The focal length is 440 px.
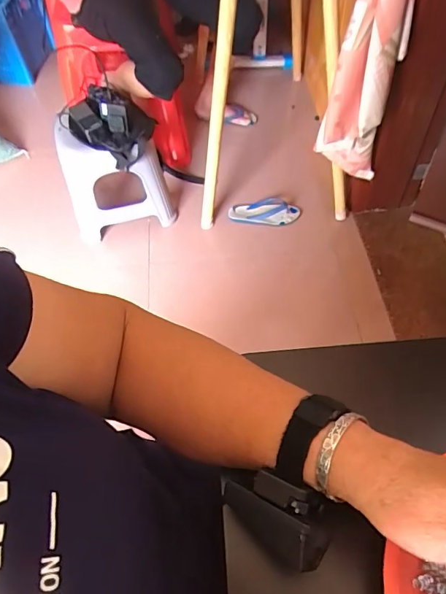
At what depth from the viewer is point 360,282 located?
1.386 meters

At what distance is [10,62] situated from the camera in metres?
1.850

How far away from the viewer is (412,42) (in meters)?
1.060

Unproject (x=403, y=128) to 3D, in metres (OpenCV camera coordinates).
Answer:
(0.523, -0.485, 1.266)

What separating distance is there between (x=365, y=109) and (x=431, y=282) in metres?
0.586

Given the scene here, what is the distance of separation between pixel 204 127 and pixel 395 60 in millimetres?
920

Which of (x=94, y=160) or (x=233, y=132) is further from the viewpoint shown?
(x=233, y=132)

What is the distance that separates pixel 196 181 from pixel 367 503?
157.7 centimetres

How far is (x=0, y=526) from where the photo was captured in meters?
0.180

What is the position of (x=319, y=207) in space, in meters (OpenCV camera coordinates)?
(0.349, -0.318, 1.581)

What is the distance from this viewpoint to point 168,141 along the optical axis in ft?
5.505

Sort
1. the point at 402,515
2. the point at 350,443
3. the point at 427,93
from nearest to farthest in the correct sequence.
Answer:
1. the point at 402,515
2. the point at 350,443
3. the point at 427,93

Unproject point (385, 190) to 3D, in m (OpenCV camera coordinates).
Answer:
(0.549, -0.354, 1.464)

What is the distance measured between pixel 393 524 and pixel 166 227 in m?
1.407

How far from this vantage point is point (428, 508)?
0.205m

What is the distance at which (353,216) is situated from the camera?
154.8cm

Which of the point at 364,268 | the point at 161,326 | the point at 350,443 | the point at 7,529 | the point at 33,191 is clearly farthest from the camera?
the point at 33,191

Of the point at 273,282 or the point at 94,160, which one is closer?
the point at 94,160

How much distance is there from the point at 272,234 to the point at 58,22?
0.881m

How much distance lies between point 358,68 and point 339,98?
0.085m

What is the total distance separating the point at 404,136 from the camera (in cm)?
129.4

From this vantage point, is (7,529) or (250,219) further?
(250,219)

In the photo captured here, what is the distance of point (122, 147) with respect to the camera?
1.292 meters
